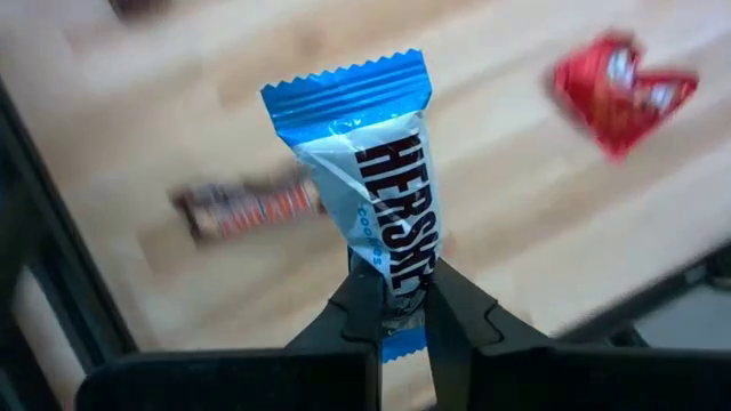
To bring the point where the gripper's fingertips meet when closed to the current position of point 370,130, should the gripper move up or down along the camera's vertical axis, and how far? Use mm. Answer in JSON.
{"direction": "up", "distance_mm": 36}

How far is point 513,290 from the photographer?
0.26 m

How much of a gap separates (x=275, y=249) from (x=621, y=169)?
10.04 inches

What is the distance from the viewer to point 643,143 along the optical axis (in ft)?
0.89

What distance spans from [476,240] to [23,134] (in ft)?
0.97

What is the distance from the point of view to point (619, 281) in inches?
10.68

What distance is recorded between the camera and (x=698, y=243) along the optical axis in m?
0.28

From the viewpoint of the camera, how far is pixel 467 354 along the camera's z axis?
6.7cm

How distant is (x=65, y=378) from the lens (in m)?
0.22

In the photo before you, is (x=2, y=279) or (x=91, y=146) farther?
(x=91, y=146)

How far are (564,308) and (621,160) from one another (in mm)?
117

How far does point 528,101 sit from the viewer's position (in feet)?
0.86

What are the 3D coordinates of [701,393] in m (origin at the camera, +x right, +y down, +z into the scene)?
(0.033, 0.018, 0.036)

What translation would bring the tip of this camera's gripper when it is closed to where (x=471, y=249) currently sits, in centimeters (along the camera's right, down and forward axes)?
(6.1, 0.9, 14.9)

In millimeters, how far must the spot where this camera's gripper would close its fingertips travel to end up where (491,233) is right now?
168

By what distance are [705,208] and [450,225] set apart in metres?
0.20

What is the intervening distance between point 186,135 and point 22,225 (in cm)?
10.0

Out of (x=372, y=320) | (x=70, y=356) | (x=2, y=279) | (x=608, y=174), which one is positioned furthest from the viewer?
(x=608, y=174)

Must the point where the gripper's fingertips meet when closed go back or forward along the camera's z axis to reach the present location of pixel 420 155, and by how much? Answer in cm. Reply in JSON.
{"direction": "back", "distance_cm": 2.8}

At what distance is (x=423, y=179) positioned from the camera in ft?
0.27

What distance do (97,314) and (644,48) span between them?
0.41 metres

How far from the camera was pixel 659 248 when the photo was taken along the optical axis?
0.27m

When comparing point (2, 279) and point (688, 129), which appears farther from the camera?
point (688, 129)

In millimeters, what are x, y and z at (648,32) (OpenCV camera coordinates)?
(206, -130, 270)

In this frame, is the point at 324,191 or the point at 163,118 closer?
the point at 324,191

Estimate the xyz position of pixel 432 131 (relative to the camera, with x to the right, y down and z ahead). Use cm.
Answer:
(4.3, -5.3, 25.4)

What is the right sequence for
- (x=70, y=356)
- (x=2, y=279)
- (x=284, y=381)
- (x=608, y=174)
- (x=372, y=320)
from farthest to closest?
(x=608, y=174) > (x=70, y=356) > (x=2, y=279) > (x=372, y=320) > (x=284, y=381)
